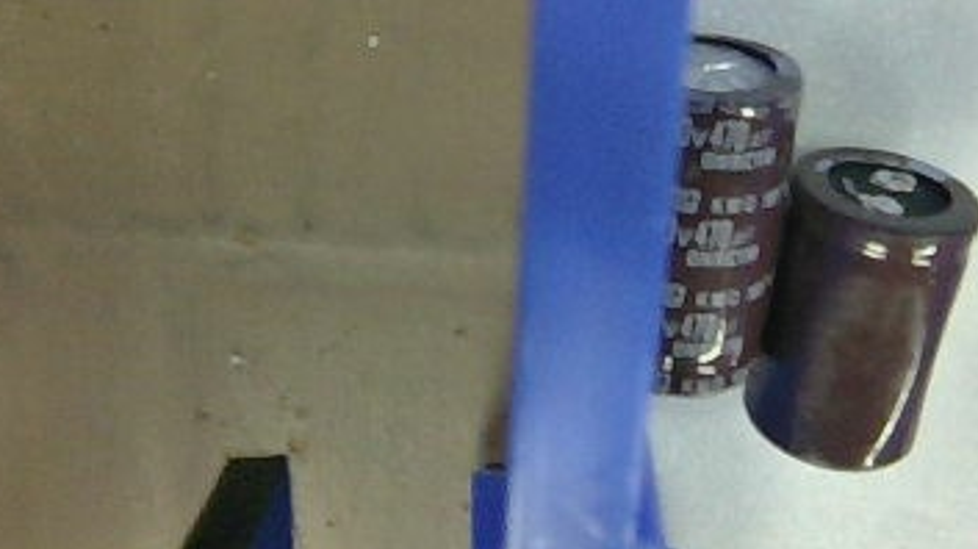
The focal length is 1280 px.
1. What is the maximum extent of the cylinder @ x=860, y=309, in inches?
Maybe 2.2 inches.
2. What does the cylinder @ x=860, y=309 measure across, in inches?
roughly 1.2 inches
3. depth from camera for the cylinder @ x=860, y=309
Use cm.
Around 21.8 centimeters.
